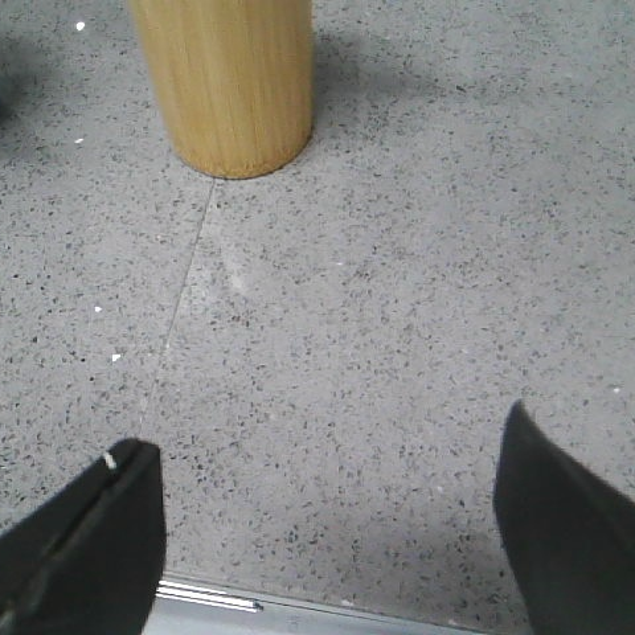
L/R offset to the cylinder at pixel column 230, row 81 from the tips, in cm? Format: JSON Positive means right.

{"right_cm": -4.0}

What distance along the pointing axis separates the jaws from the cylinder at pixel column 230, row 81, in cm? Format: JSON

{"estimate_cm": 20.2}

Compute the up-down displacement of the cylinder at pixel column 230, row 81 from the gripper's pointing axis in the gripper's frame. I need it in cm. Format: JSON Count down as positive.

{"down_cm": -6.1}

